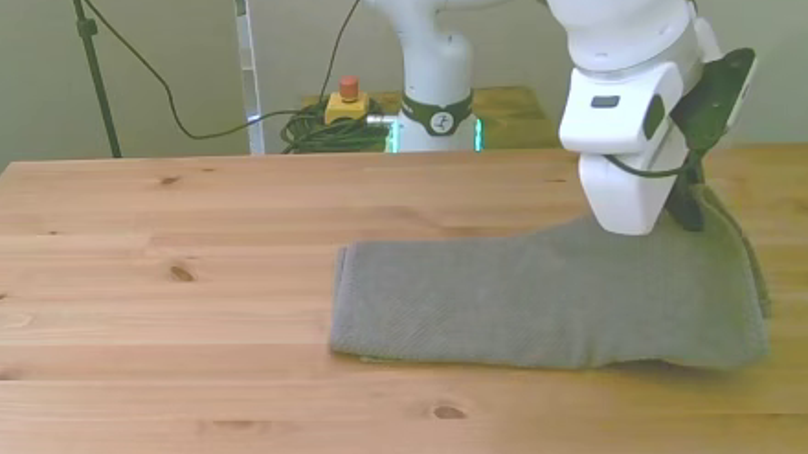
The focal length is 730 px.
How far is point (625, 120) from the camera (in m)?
0.52
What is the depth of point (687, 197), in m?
0.62
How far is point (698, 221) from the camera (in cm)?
64.8
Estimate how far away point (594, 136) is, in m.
0.53
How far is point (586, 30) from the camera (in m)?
0.51
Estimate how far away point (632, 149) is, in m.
0.51
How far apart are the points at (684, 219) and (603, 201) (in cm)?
15.1
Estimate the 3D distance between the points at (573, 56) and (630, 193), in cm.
11.1
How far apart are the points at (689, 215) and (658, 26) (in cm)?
21.6
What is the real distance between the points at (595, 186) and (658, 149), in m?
0.06
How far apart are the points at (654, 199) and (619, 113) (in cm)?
8.8
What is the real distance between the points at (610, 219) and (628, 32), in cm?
14.5
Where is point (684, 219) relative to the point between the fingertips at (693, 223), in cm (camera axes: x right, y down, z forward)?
-1.4, -0.4, -1.0
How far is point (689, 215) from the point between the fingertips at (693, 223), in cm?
2.5
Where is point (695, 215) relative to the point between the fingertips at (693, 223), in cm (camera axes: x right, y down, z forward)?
-1.1, -0.7, -2.5
